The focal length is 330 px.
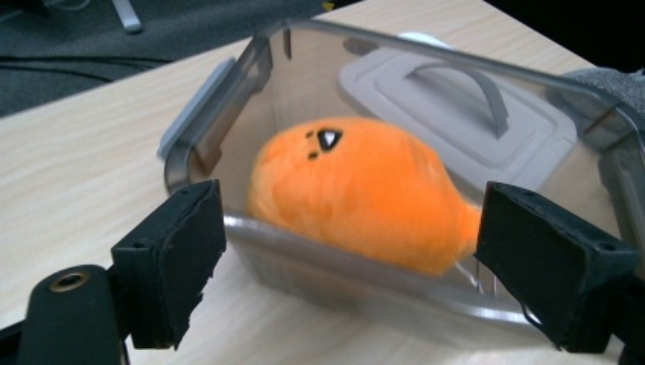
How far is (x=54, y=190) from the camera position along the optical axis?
28.1 cm

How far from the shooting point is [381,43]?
22.4 centimetres

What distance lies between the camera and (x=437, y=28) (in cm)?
46.6

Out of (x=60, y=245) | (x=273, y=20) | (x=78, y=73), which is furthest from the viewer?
(x=273, y=20)

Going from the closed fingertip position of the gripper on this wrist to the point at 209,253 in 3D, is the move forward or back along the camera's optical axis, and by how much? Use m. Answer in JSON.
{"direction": "back", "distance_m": 0.030}

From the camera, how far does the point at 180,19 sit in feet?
4.963

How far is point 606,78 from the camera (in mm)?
349

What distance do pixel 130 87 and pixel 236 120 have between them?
23.7cm

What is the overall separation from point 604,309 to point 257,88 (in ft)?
0.650

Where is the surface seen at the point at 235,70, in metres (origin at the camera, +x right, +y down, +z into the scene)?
(-0.053, -0.068, 0.199)

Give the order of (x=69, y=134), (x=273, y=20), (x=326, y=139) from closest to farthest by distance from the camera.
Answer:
(x=326, y=139) → (x=69, y=134) → (x=273, y=20)

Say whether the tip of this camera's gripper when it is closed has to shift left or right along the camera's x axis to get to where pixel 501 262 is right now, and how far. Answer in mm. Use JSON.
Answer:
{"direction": "right", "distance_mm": 38}

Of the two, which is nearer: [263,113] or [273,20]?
[263,113]

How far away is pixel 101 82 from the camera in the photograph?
124.7cm

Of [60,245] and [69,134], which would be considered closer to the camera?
[60,245]

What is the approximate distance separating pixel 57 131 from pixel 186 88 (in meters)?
0.128

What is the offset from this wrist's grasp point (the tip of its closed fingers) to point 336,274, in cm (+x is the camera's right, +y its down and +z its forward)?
(-0.3, 3.5, 3.8)

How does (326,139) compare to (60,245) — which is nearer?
(326,139)

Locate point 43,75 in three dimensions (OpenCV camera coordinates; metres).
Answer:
(-1.061, -0.409, 1.245)

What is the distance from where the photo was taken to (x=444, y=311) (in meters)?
0.144

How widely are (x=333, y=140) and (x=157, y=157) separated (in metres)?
0.196

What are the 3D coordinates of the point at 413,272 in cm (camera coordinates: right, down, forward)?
(4.1, 4.0, 14.8)

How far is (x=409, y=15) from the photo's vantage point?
18.82 inches

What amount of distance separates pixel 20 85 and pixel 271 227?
5.104ft

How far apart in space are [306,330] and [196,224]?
183 millimetres

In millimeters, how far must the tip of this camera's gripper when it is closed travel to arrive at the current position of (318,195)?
69

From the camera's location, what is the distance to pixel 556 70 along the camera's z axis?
42.9 centimetres
